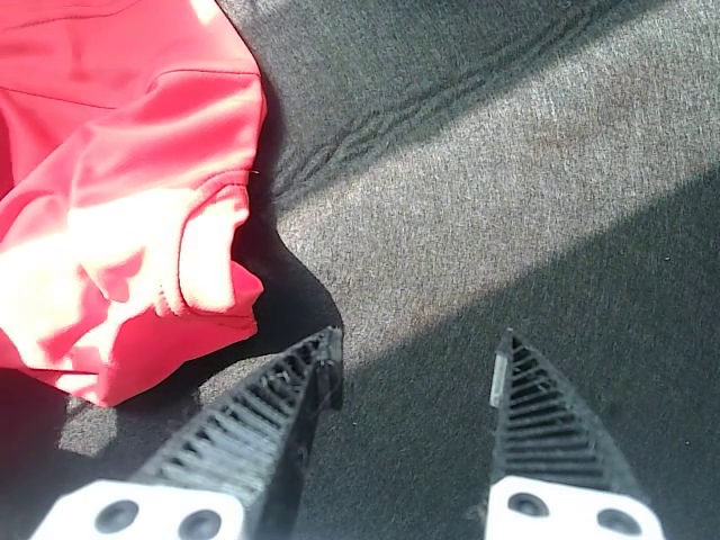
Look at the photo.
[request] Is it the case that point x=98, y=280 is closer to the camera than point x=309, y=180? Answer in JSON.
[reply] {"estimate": true}
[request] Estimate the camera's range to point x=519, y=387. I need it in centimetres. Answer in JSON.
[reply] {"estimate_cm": 10.9}
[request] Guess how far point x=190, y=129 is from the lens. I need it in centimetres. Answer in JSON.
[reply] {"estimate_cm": 24.9}
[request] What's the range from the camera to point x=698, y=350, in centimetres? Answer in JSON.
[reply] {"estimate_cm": 25.2}
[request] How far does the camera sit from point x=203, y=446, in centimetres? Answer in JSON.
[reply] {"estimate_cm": 9.2}
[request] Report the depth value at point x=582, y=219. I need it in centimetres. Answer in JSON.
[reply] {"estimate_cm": 26.4}
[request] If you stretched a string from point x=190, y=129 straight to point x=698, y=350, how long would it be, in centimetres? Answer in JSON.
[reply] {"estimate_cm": 27.1}
